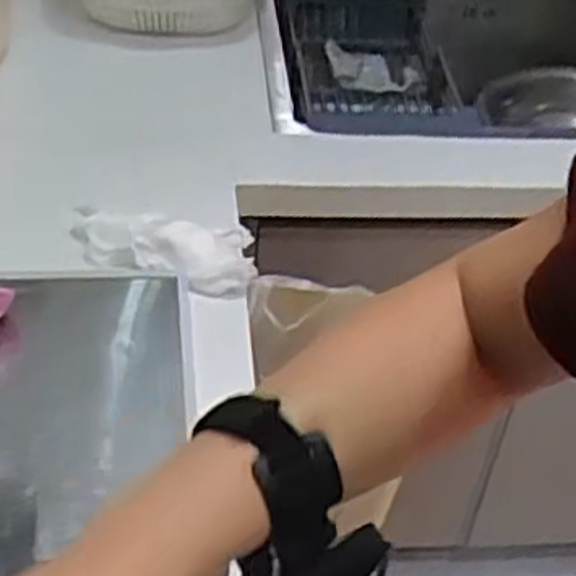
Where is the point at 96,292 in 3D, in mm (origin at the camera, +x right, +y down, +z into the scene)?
(-156, 4, 797)

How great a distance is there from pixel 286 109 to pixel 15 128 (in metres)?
0.337

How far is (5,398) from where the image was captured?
0.707 m

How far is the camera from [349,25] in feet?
4.245

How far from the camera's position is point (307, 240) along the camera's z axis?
1.012 m

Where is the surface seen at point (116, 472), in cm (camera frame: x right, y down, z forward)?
(-11.7, 12.6, 67.0)

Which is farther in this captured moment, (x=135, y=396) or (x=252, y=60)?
(x=252, y=60)

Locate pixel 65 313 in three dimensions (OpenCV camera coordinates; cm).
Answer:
(-17.6, 2.0, 77.5)

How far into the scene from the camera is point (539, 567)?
1.540 m

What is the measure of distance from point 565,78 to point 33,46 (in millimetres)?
703

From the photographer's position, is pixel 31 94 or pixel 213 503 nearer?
pixel 213 503

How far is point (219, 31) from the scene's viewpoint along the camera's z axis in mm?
1168

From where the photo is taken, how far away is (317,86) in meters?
1.262

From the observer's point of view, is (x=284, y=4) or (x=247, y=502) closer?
(x=247, y=502)

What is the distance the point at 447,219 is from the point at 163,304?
0.349m

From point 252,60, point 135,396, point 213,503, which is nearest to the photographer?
point 213,503

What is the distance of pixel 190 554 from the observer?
365 millimetres

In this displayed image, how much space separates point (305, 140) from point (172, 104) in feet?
0.825

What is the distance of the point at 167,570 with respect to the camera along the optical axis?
0.359 m

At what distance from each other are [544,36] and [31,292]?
2.903 feet

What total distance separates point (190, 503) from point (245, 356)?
0.426 metres

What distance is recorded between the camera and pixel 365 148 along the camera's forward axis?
3.499ft

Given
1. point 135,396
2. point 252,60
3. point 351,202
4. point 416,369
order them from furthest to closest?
point 252,60 → point 351,202 → point 135,396 → point 416,369
